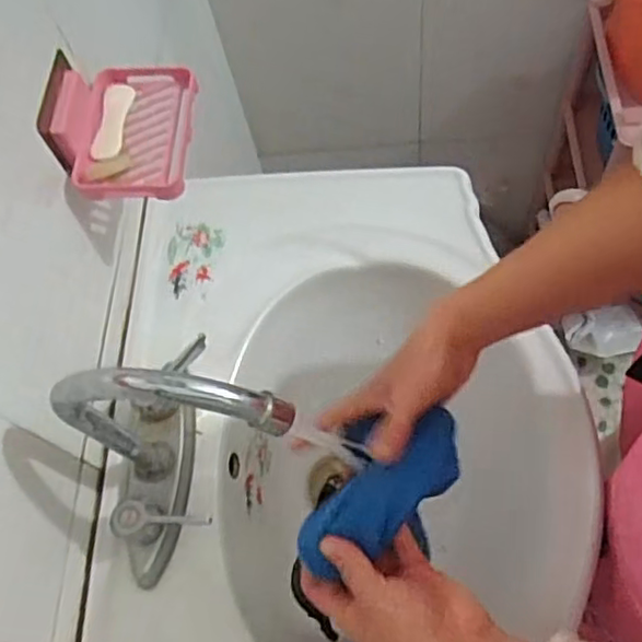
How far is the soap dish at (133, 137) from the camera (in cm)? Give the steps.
Opposite edges: (36, 124), (192, 124)
True span: about 12.4 cm
Span in pixels = 192 - 36 = 156 px
Focal length: about 690 px
Depth = focal length * true span / span in pixels = 690 * 12.4 / 156 = 54.8 cm
